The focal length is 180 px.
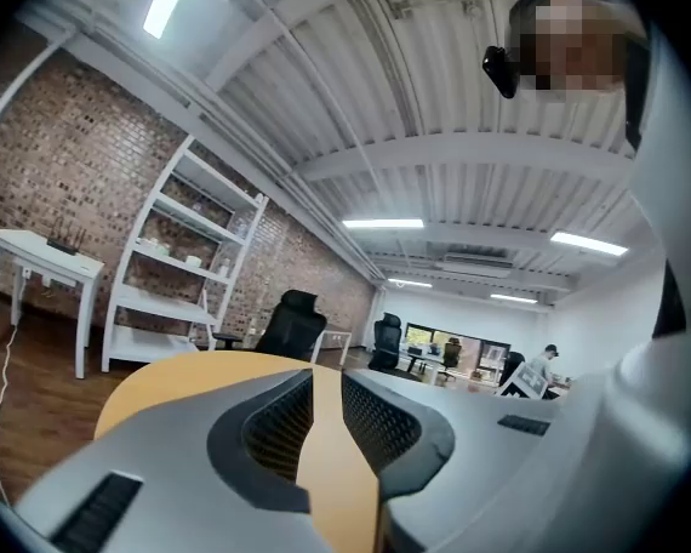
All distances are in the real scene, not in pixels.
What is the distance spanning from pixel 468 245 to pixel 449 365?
3452 mm

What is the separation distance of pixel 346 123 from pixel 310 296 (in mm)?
1482

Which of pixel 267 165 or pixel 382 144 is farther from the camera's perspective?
pixel 267 165

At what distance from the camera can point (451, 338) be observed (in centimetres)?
508.7

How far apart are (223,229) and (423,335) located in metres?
5.859

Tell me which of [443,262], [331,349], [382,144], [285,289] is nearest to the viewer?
[382,144]

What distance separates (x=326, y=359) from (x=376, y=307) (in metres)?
2.922

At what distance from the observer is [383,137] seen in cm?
171.8

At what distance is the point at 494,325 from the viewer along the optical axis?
4.397 m

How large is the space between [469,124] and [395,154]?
0.796 m

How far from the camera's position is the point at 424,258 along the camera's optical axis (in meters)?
4.419

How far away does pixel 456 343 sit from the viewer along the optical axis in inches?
190.13

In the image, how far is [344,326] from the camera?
5.038 metres

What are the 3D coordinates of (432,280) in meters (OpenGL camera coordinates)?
(2.511, -0.127, -5.097)

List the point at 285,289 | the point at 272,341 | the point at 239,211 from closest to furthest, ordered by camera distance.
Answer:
the point at 272,341 < the point at 239,211 < the point at 285,289

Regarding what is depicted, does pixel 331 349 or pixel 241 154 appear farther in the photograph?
pixel 331 349

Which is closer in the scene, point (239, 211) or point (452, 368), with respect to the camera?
point (239, 211)

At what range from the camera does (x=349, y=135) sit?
5.857ft

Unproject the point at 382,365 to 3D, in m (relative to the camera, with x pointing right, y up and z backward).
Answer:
(0.456, -1.078, -2.093)

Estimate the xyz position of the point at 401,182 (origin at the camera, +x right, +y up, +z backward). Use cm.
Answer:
(79.0, 129.1, -232.9)

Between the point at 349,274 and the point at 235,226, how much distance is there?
3.273 metres

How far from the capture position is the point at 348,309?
16.645ft

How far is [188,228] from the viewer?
1.576 m
